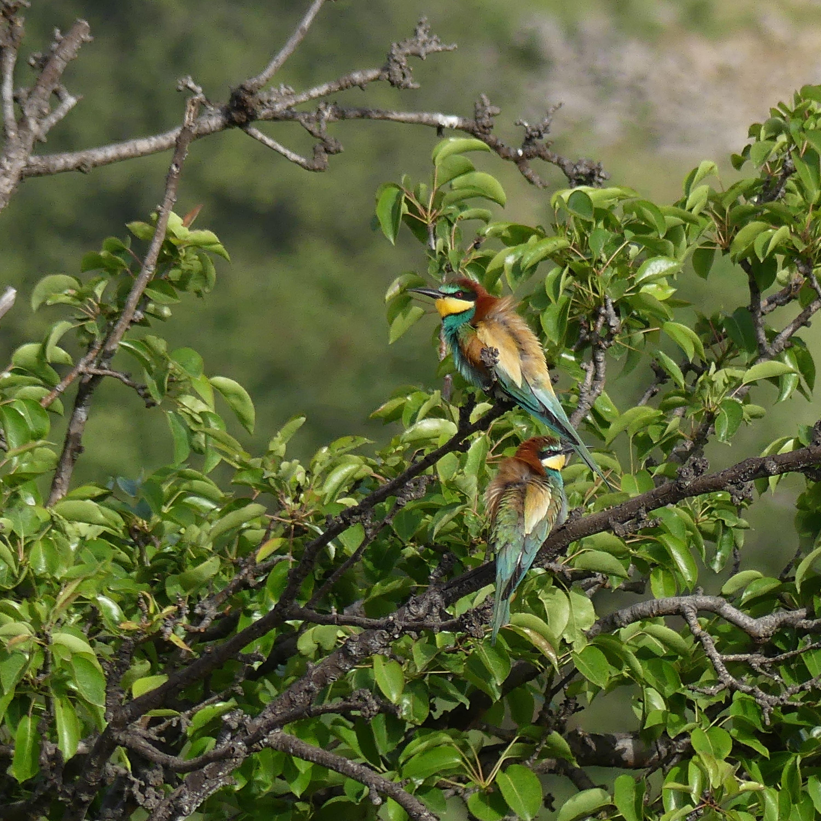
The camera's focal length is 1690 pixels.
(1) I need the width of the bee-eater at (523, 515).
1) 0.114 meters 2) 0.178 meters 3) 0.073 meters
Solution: 3) 0.073 meters
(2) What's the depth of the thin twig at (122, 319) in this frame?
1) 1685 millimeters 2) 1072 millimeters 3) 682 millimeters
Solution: 1) 1685 millimeters
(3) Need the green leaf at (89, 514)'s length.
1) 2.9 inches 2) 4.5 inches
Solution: 1) 2.9 inches
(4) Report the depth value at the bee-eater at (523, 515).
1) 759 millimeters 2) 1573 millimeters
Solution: 2) 1573 millimeters
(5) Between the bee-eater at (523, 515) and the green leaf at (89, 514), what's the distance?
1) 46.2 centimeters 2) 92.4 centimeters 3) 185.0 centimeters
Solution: 1) 46.2 centimeters
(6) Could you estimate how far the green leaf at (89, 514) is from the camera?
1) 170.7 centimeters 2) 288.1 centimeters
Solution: 1) 170.7 centimeters
